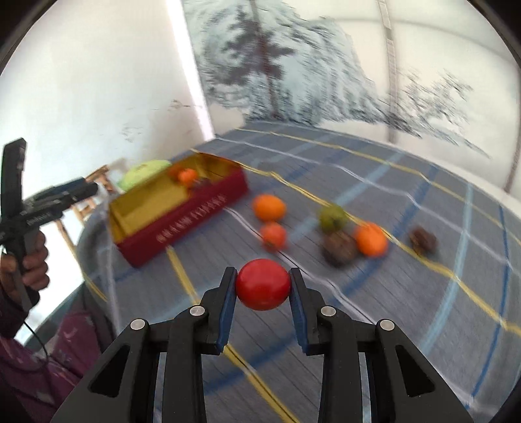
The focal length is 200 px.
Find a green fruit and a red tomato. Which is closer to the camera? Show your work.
Green fruit: pixel (333, 219), depth ≈ 22.2 cm
Red tomato: pixel (263, 284), depth ≈ 9.8 cm
Compare the depths: 9.8 < 22.2
Answer: red tomato
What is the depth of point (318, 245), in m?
0.23
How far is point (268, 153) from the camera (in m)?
0.48
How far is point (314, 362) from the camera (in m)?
0.13
